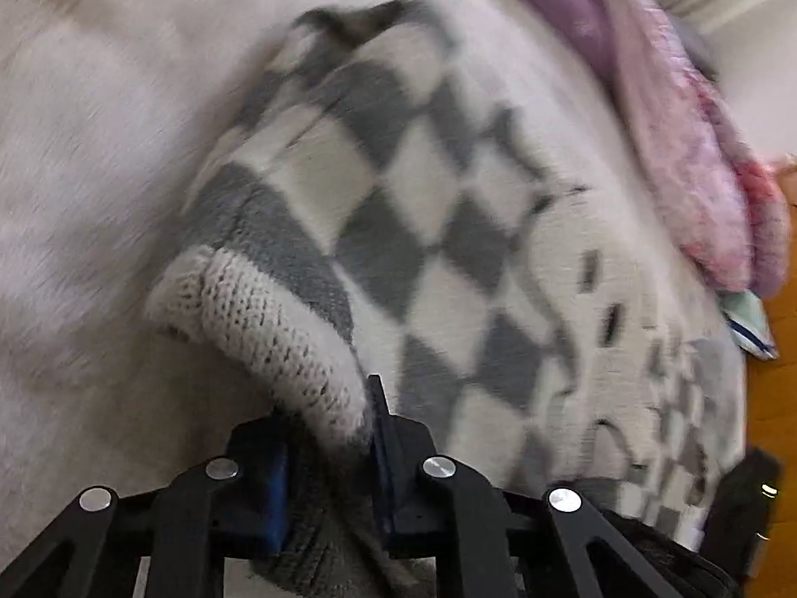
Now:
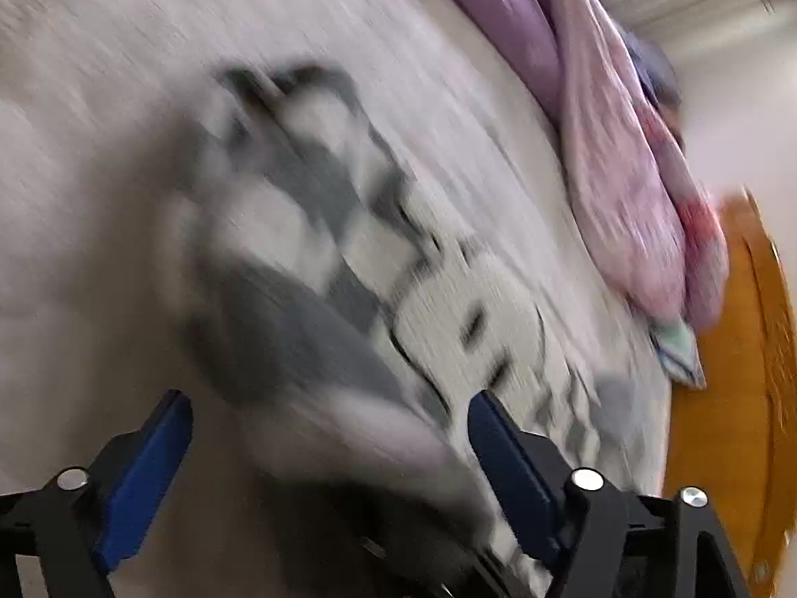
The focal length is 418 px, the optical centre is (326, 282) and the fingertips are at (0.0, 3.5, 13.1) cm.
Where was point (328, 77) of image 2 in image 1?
[420, 13]
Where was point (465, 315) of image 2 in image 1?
[580, 262]
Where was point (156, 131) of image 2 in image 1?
[241, 62]
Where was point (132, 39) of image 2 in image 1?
out of view
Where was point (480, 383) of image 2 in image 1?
[599, 332]
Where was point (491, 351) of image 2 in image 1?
[606, 301]
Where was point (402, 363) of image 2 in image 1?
[528, 303]
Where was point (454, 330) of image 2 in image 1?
[572, 276]
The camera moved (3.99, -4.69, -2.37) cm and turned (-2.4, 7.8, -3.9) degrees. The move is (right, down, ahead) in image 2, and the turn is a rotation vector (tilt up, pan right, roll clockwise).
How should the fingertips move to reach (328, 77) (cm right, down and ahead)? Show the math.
Same point in image 1: (420, 13)
Lens distortion: too large to triangulate
Depth ~ 21.5 cm
Right of the camera ~ 0.1 cm
Down from the camera ~ -11.6 cm
From the fingertips = (right, down, depth) - fingertips = (0.1, -11.6, 21.5) - (0.0, 3.5, 13.1) = (0.1, -15.1, 8.4) cm
Between the fingers? no
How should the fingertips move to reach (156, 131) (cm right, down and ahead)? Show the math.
Same point in image 1: (241, 62)
Lens distortion: too large to triangulate
Depth ~ 22.4 cm
Right of the camera ~ -10.2 cm
Down from the camera ~ -9.1 cm
From the fingertips = (right, down, depth) - fingertips = (-10.2, -9.1, 22.4) - (0.0, 3.5, 13.1) = (-10.2, -12.6, 9.3) cm
Between the fingers? no
